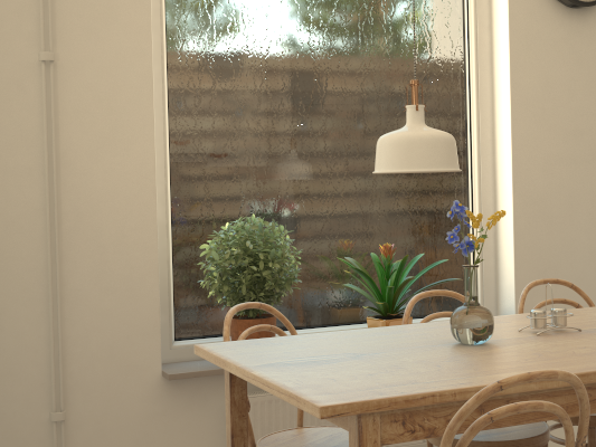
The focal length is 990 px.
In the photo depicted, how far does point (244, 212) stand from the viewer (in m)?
3.96

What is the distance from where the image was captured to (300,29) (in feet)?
13.2

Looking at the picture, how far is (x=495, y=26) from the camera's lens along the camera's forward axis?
4.29 meters

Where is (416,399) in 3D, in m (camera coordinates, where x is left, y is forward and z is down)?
(-0.25, 2.06, 0.37)

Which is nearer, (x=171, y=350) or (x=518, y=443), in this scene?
(x=518, y=443)

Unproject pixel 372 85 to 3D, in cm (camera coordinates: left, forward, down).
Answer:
(-32, 416, -58)

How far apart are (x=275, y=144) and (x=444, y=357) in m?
1.73

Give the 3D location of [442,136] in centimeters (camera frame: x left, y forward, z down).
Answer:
(-36, 247, -22)

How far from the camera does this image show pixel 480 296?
436cm

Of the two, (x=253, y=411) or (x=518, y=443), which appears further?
(x=253, y=411)

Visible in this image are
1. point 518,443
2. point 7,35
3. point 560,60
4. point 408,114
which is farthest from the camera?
point 560,60

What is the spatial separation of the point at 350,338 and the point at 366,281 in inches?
42.9

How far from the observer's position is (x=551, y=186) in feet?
14.1

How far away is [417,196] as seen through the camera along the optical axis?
4256 mm

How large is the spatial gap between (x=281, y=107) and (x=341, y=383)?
78.7 inches

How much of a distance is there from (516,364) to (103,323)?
1741mm

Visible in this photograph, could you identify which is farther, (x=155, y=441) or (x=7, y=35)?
(x=155, y=441)

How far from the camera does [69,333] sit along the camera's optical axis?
355cm

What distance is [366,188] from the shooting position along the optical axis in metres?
4.16

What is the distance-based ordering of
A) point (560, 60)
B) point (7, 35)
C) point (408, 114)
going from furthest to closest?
1. point (560, 60)
2. point (7, 35)
3. point (408, 114)

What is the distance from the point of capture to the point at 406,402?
80.7 inches

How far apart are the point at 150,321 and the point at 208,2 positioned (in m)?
1.26
